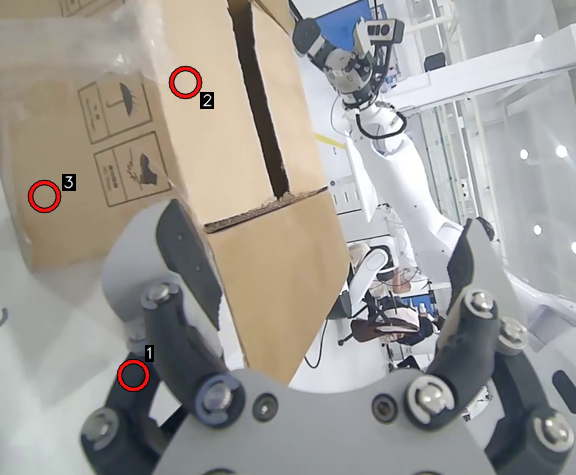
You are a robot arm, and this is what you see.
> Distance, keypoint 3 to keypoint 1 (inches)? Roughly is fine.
7 inches
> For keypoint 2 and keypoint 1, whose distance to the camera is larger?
Keypoint 2
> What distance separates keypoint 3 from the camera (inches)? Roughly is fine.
8 inches
